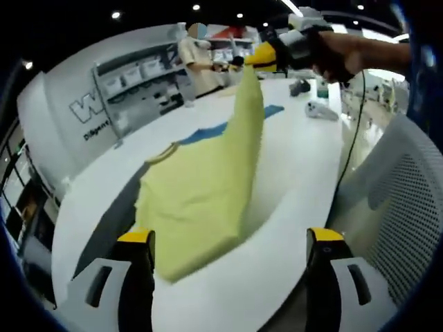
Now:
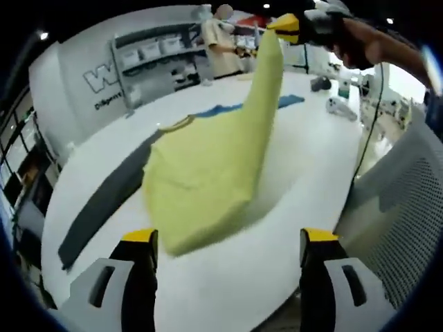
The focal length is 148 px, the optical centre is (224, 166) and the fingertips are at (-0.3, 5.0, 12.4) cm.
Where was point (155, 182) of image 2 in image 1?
[148, 216]
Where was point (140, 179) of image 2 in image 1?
[133, 215]
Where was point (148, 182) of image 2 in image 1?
[141, 217]
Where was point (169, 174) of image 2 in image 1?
[160, 207]
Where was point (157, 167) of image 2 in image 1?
[149, 201]
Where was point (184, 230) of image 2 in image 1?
[179, 258]
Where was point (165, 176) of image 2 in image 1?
[157, 209]
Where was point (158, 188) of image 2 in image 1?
[152, 222]
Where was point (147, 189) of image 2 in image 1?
[141, 224]
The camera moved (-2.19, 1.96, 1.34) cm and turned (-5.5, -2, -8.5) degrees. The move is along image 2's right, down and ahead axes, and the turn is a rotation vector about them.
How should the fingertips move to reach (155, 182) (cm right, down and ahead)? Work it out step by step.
In image 1: (148, 216)
Lens distortion: too large to triangulate
Estimated depth ~ 23.5 cm
Right of the camera ~ -12.0 cm
Down from the camera ~ 2.8 cm
From the fingertips = (right, down, depth) - fingertips = (-12.0, 2.8, 23.5) - (-0.3, 5.0, 12.4) = (-11.7, -2.2, 11.1) cm
Between the fingers? no
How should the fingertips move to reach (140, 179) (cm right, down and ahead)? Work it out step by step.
In image 1: (133, 215)
Lens distortion: too large to triangulate
Estimated depth ~ 25.7 cm
Right of the camera ~ -16.7 cm
Down from the camera ~ 2.7 cm
From the fingertips = (right, down, depth) - fingertips = (-16.7, 2.7, 25.7) - (-0.3, 5.0, 12.4) = (-16.4, -2.3, 13.3) cm
Between the fingers? no
